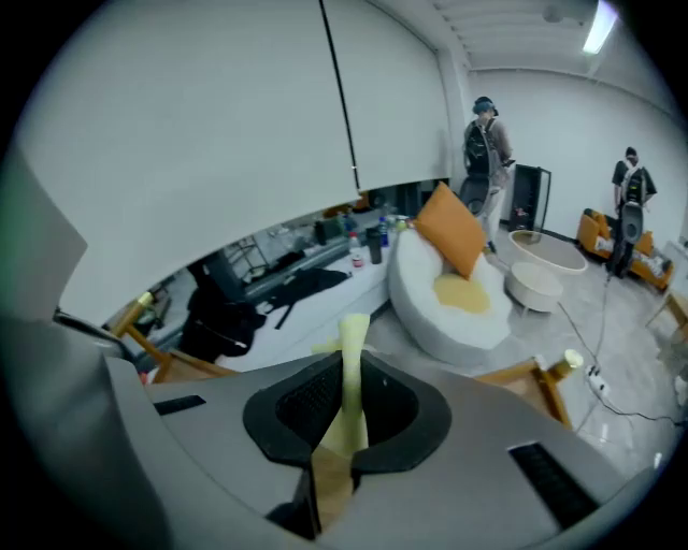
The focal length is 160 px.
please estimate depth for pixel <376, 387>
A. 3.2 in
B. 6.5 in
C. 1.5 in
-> A.
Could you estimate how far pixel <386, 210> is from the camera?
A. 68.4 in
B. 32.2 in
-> A.
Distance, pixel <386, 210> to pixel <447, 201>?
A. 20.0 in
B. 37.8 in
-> B.
